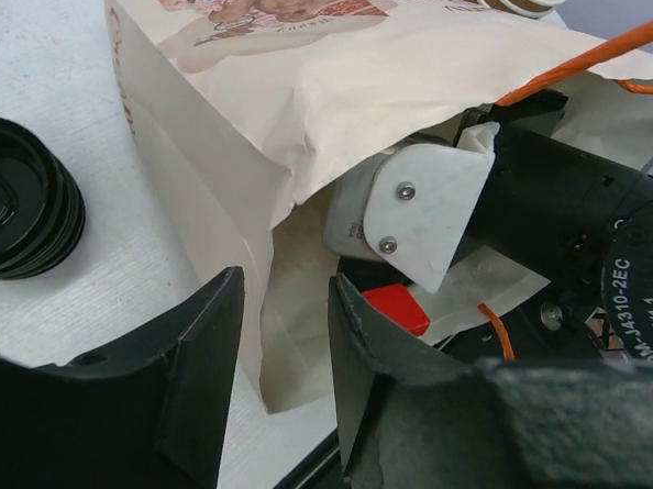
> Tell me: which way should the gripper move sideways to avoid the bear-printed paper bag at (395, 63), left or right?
Left.
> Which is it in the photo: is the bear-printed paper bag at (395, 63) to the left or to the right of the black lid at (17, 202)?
Right.
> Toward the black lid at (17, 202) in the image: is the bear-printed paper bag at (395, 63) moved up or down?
Down.
